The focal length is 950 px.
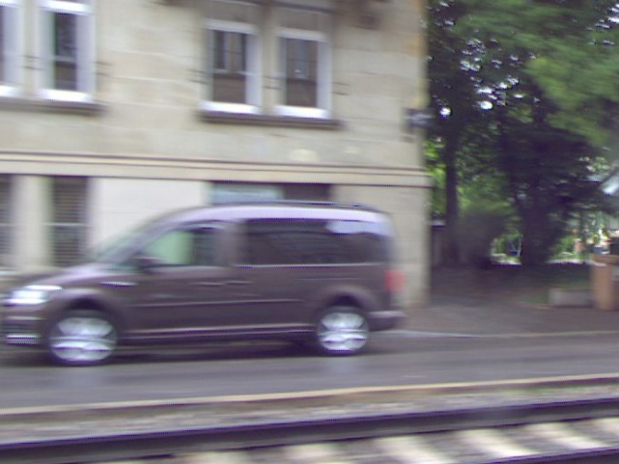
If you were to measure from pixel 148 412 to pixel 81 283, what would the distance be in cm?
395

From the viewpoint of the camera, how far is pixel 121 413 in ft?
23.2

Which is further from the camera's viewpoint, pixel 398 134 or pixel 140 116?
pixel 398 134

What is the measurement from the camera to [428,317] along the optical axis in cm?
1562

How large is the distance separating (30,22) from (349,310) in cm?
683

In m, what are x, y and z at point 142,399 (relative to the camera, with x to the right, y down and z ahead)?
(-1.17, 1.17, 7.15)

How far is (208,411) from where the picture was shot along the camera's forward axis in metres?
7.05

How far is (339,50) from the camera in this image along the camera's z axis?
1685 centimetres

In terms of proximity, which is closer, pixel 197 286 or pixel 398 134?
pixel 197 286

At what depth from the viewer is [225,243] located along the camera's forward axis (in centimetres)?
1145

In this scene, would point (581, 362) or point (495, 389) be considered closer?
point (495, 389)

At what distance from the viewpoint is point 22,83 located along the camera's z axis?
15.1 m

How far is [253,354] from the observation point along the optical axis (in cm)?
1138

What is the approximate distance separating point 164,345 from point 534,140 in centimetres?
1343

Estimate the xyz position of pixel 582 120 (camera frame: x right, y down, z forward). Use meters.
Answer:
(4.35, -1.73, 14.72)

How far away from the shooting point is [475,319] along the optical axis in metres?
15.7

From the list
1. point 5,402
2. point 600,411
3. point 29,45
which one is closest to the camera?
point 5,402

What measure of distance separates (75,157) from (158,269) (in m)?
4.85

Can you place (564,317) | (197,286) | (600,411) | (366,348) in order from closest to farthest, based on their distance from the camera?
(600,411), (197,286), (366,348), (564,317)

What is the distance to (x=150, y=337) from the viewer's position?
1117cm

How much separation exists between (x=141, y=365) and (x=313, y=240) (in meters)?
2.56

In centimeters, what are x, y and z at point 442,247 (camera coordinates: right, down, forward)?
(469, 50, 3297)

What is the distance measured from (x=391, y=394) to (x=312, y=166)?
918 centimetres
